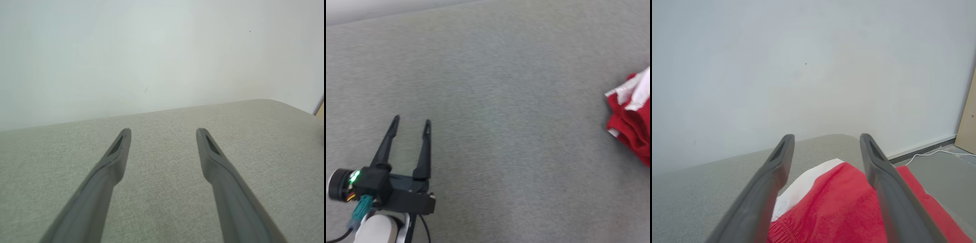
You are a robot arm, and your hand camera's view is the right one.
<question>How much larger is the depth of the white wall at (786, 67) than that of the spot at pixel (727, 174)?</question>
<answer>174mm.</answer>
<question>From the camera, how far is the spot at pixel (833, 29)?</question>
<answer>500mm.</answer>
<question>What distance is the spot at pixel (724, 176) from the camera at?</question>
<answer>328mm.</answer>
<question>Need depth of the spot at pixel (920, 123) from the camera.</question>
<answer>744mm.</answer>
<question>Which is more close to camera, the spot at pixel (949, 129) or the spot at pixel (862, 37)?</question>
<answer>The spot at pixel (862, 37).</answer>
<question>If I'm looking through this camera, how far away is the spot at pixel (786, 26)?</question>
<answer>468mm.</answer>
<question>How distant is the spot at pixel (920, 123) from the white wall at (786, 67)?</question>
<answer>668mm.</answer>
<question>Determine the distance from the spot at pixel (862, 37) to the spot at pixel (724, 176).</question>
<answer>546mm.</answer>
